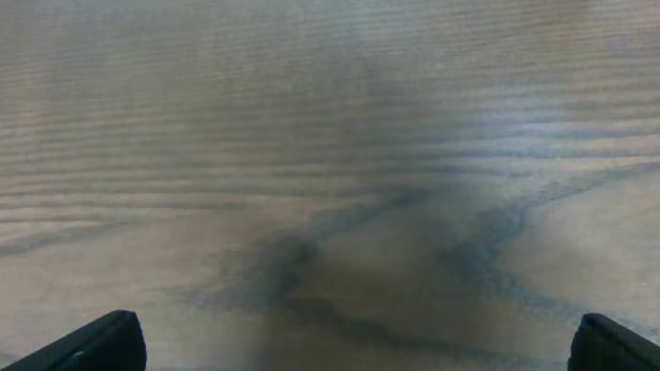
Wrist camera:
1. What margin of depth does the surface at (176,58) have over the surface at (423,103)?
0.038 m
2. Compare the surface at (348,335) with the surface at (401,125): which one is closer to the camera?
the surface at (348,335)
3. From this vantage point, how far off is the surface at (152,335)?
0.207 m
4. What's nearer the camera in this picture, the surface at (271,179) or the surface at (418,343)?
the surface at (418,343)
5. How far is the surface at (423,103) from the surface at (271,179)?
0.083 m
